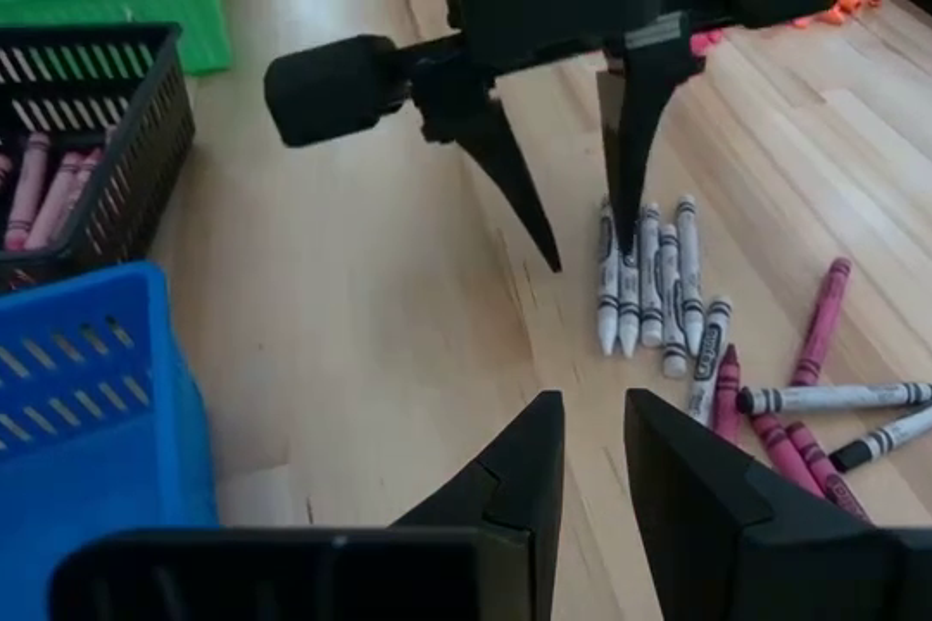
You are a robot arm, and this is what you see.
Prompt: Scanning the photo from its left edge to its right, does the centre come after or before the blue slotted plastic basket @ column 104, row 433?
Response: after

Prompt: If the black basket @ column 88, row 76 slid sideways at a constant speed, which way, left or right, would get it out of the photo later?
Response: right

